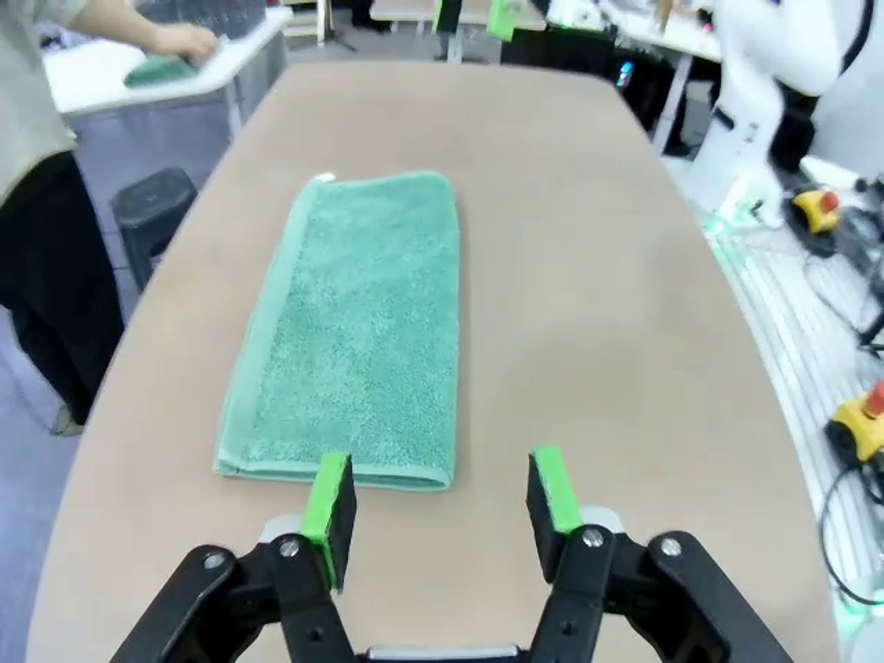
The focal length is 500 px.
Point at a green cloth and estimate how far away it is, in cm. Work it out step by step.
Position in the image: (346, 369)
Edges: (249, 327), (458, 332)
Size in the image = sqrt((458 - 249)^2 + (332 - 327)^2) = 209 px
Physical size: about 17.6 cm
Distance = focal length * physical size / size in the image = 500 * 17.6 / 209 = 42.1 cm
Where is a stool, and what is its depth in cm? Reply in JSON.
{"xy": [148, 207], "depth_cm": 126.8}
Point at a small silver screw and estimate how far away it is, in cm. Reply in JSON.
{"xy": [670, 546], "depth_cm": 9.8}
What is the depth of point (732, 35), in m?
0.589
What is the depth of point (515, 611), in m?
0.278
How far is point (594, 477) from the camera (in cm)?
33.9
